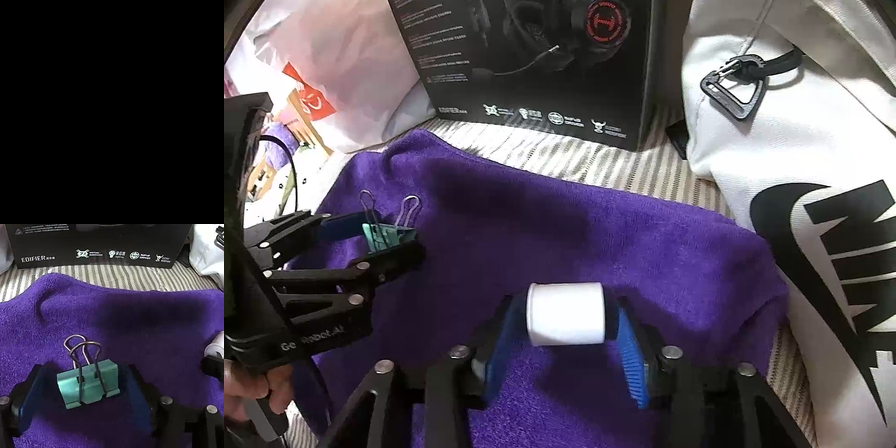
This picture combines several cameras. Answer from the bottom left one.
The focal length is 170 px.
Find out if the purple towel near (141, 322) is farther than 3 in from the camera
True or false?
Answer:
True
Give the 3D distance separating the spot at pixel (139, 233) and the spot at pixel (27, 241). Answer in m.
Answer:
Roughly 0.122 m in a straight line.
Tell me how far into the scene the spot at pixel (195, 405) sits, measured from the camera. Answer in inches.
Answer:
Depth: 5.1 in.
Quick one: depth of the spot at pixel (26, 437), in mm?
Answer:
Approximately 93 mm.
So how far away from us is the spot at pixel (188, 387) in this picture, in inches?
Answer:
About 5.3 in from the camera.
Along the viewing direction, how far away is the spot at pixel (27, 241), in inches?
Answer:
It's about 5.3 in away.
